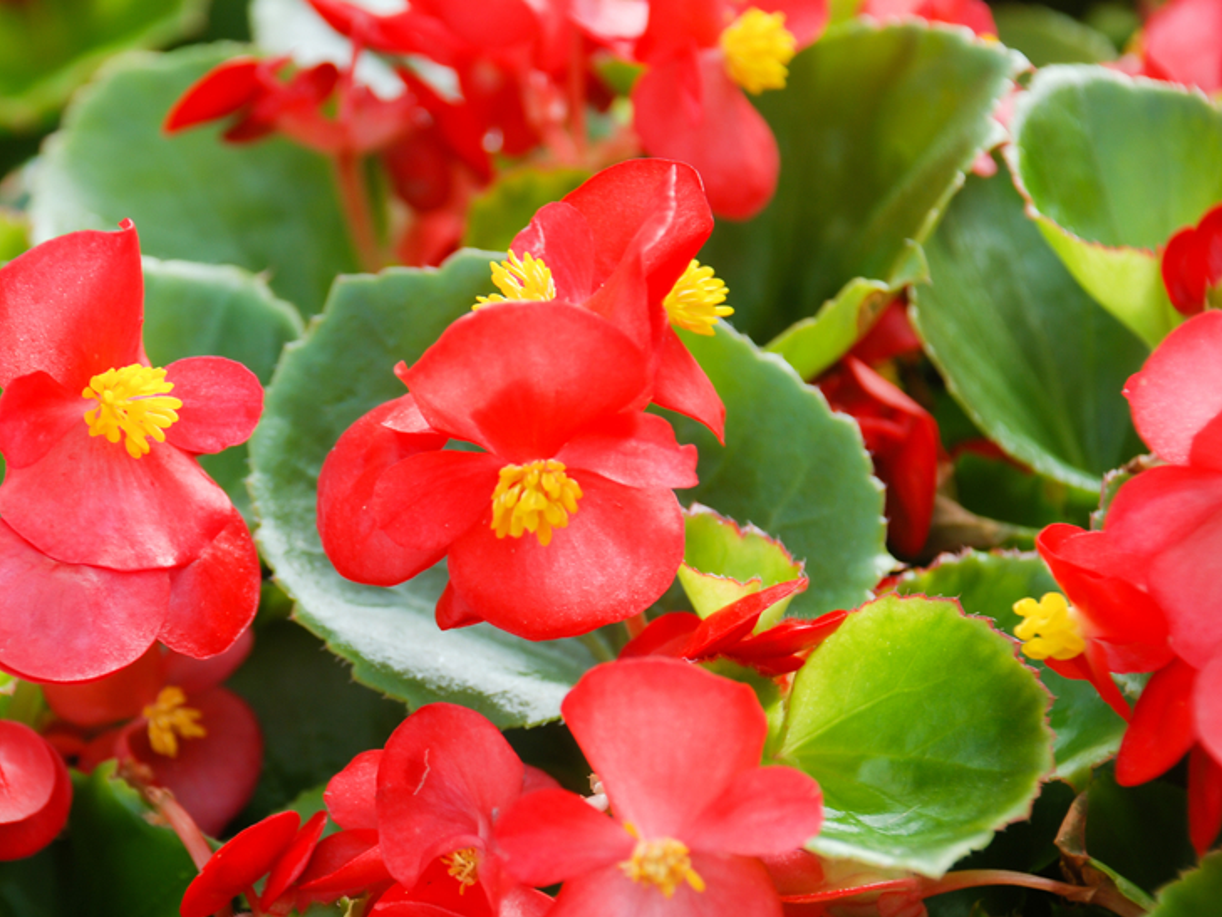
The width of the green leaf at pixel column 289, row 507 is 53 millimeters.
